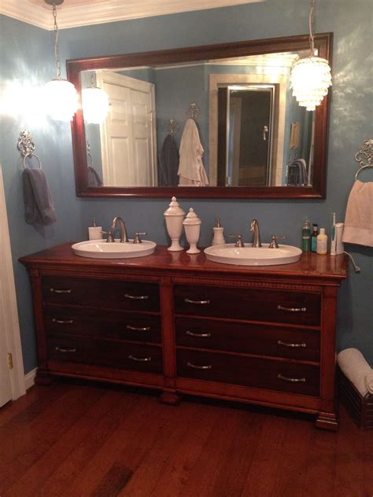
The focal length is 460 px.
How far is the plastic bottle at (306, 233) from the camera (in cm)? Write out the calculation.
Endpoints: (306, 219), (306, 252)
Physical size ~ 18.2 cm
Size in the image = 252 - 219 = 33 px
Distance = focal length * physical size / size in the image = 460 * 18.2 / 33 = 253.7 cm
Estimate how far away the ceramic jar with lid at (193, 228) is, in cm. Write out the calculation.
Endpoints: (191, 208), (191, 254)
Physical size ~ 26.8 cm
Size in the image = 254 - 208 = 46 px
Distance = focal length * physical size / size in the image = 460 * 26.8 / 46 = 268.0 cm
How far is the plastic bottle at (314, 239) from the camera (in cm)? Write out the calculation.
Endpoints: (316, 223), (312, 251)
Physical size ~ 16.0 cm
Size in the image = sqrt((316 - 312)**2 + (251 - 223)**2) = 28 px
Distance = focal length * physical size / size in the image = 460 * 16.0 / 28 = 262.9 cm
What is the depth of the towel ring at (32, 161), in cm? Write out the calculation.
Endpoints: (23, 161), (40, 161)
Physical size ~ 10.7 cm
Size in the image = 40 - 23 = 17 px
Distance = focal length * physical size / size in the image = 460 * 10.7 / 17 = 289.5 cm
